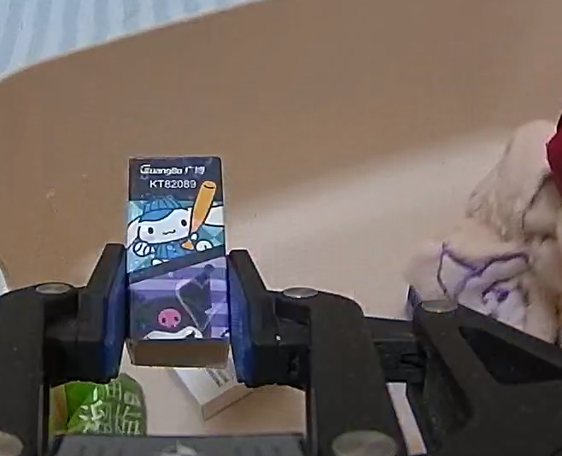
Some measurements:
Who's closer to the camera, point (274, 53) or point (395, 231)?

Point (274, 53) is closest.

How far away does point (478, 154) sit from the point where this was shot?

It's roughly 13.7 in from the lens.

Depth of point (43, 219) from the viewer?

10.3 in from the camera.

